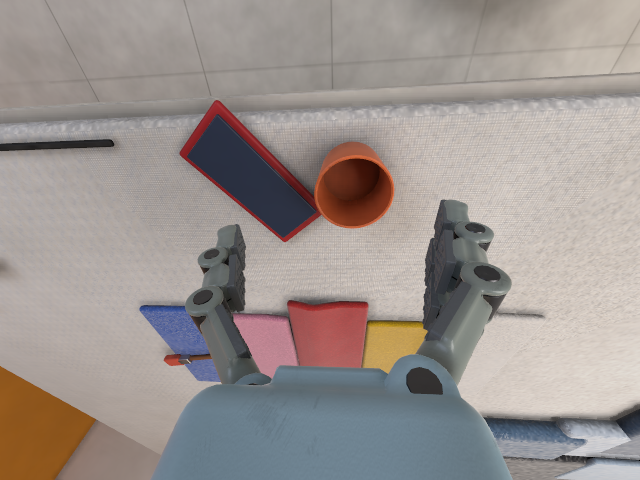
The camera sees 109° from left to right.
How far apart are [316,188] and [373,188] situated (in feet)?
0.269

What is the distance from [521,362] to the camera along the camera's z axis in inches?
18.40

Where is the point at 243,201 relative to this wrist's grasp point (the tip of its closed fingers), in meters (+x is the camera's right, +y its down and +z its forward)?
(-0.100, -0.042, 0.129)

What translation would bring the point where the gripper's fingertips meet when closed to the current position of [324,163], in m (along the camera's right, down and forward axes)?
(-0.005, -0.069, 0.073)

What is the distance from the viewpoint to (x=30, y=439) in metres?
1.396

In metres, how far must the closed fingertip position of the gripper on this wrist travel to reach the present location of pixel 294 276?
0.230

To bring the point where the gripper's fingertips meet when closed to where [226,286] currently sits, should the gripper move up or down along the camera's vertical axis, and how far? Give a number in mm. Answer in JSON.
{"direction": "down", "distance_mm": 25}

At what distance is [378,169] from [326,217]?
0.080 m

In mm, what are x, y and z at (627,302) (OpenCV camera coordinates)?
(468, 95, 349)

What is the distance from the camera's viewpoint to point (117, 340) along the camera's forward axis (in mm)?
520

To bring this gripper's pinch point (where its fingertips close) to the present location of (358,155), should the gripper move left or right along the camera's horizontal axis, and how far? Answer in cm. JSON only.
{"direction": "right", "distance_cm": 2.3}

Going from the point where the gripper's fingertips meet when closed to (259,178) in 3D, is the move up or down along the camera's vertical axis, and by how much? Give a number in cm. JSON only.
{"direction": "up", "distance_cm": 6.5}

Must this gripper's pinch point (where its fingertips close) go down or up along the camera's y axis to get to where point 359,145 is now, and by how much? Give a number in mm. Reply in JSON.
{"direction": "up", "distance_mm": 88}

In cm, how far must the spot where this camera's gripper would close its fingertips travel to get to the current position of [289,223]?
15.2

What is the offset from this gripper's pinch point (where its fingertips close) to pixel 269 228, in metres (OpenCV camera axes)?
(-0.075, -0.011, 0.155)

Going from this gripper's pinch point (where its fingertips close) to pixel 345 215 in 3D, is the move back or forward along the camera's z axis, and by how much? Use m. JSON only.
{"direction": "forward", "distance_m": 0.098}

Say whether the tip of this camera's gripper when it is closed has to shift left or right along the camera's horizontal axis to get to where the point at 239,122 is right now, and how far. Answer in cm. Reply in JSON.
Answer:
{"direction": "left", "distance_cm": 8.9}

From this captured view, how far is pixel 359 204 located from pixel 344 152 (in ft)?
0.231

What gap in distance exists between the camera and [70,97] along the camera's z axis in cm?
88.4

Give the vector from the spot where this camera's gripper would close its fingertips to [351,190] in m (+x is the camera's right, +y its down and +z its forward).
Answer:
(0.027, -0.053, 0.115)
